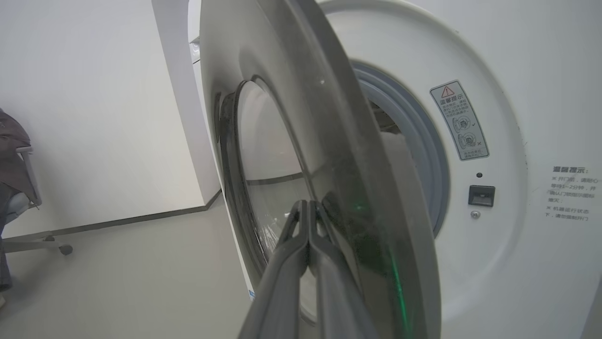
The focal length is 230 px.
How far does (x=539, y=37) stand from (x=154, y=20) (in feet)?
4.78

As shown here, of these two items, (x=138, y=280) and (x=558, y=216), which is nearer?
(x=558, y=216)

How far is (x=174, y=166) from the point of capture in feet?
4.44

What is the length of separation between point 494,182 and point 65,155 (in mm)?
1865

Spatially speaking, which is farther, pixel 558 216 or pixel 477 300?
pixel 477 300

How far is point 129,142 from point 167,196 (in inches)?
14.72

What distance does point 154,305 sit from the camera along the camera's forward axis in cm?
72.5

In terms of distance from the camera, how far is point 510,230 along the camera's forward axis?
0.658 ft

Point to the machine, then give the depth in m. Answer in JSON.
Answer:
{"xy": [517, 70], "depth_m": 0.162}

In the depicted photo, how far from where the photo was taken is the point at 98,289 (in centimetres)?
83.9

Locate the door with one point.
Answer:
[301, 117]

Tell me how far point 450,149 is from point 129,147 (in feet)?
5.13

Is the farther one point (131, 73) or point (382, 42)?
point (131, 73)

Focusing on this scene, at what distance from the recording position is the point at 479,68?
0.588 feet

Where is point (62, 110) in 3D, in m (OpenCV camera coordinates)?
(-1.298, -0.316, 1.185)

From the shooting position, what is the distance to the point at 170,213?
145.4 centimetres

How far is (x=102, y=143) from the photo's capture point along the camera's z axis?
1272 millimetres

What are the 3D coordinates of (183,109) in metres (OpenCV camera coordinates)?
(-0.652, -0.325, 1.264)

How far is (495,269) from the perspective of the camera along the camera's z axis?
215mm
